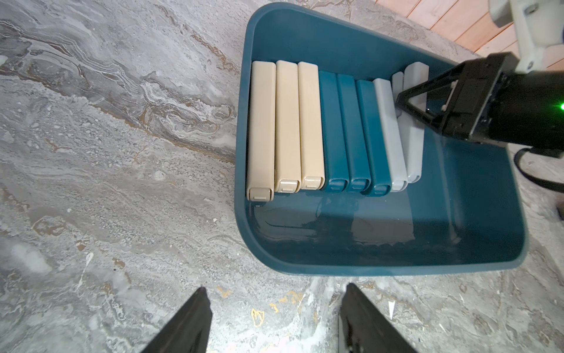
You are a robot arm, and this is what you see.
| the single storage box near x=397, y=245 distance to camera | 0.26m. |
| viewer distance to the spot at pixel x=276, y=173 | 0.20m. |
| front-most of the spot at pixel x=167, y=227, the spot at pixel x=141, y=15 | The spot at pixel x=167, y=227. |
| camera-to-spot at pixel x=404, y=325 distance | 0.24m. |
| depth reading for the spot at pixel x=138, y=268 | 0.18m. |
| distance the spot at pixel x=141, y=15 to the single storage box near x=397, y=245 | 0.41m. |
